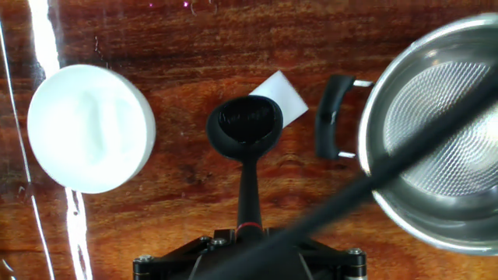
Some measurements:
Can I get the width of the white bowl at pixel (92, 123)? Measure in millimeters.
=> 186 millimeters
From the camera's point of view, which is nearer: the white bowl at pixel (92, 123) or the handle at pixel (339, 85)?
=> the handle
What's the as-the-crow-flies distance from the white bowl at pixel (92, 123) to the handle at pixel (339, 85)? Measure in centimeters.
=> 39.6 centimeters
